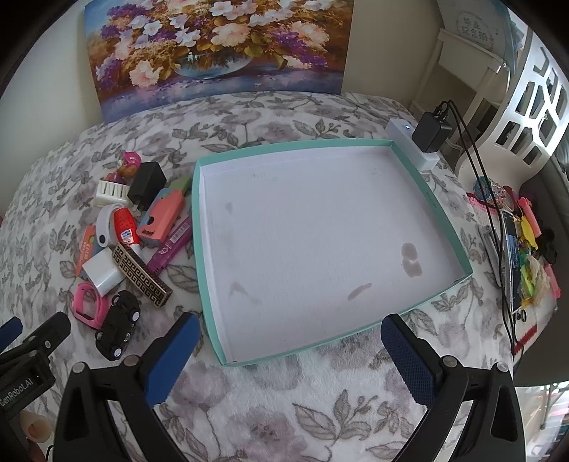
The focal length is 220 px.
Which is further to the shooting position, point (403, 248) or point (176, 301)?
point (403, 248)

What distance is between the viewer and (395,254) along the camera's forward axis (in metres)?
0.233

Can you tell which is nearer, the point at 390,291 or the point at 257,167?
the point at 390,291

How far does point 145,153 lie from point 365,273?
14.95 inches

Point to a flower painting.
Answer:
(221, 46)

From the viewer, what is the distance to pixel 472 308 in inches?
8.31

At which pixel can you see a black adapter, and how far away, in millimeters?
(431, 133), 256 millimeters

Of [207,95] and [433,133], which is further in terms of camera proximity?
[207,95]

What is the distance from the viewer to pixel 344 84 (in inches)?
17.08

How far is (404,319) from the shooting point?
204mm

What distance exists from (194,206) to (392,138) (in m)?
0.362

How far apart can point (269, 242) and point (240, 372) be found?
0.437ft

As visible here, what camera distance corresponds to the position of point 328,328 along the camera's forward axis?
0.640ft

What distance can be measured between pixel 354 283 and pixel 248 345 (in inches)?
4.76

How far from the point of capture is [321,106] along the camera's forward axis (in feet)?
1.203

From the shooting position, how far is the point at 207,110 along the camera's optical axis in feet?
1.122

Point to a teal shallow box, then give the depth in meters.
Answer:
[448,227], 0.232 meters

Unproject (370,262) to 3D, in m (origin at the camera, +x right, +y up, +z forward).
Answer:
(0.090, -0.013, 0.227)

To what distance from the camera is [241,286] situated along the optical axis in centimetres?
20.6

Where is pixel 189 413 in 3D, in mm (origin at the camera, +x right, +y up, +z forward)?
(-94, -154, 148)
